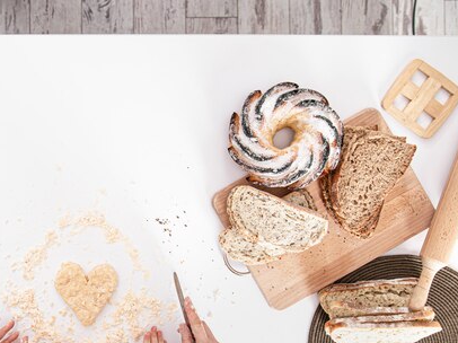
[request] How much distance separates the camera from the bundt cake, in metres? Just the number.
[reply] 1.29
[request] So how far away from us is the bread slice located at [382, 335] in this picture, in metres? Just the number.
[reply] 1.33
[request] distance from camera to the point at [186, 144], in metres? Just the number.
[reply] 1.36
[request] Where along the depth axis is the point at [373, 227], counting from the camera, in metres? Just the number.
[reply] 1.35
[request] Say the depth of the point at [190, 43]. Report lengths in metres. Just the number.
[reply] 1.34
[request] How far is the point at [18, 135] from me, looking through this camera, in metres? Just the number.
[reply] 1.36
